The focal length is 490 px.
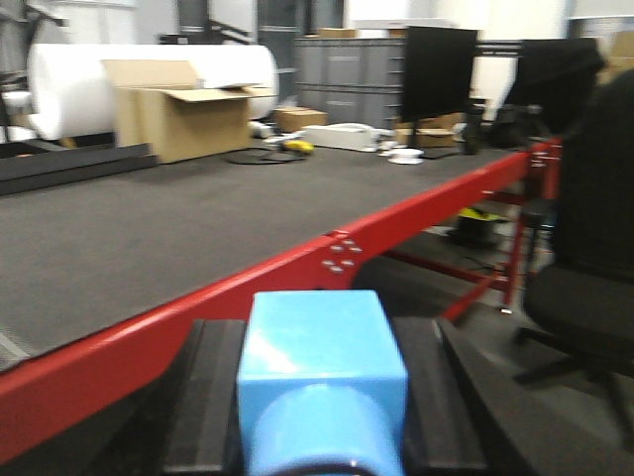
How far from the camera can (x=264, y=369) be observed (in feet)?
0.302

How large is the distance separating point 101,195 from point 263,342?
1.281 meters

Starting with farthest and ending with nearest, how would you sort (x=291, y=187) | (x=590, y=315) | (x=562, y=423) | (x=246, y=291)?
(x=590, y=315)
(x=291, y=187)
(x=246, y=291)
(x=562, y=423)

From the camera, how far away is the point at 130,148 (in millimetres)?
1497

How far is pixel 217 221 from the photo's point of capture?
1.085m

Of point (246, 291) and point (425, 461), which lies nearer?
point (425, 461)

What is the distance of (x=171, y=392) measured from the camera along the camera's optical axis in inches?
3.65

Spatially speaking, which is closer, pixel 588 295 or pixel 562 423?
pixel 562 423

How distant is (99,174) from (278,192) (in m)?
0.528

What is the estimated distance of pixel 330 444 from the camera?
0.256 feet

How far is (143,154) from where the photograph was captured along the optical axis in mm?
1526

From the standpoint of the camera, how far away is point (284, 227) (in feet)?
3.499

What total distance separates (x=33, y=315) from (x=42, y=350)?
107 mm

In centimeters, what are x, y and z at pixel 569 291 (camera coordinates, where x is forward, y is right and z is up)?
(183.6, 93.4, -25.6)

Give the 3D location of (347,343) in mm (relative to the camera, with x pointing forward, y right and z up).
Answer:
(101, 6, -25)

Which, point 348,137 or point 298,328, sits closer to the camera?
point 298,328

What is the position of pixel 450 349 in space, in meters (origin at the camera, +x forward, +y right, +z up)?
(0.104, 0.028, -0.027)

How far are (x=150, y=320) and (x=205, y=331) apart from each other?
25.38 inches

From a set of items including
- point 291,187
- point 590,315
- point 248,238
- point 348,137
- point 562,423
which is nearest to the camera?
point 562,423

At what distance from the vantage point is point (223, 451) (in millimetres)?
79

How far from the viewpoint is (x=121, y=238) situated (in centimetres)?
99.0

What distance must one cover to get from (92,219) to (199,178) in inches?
16.15
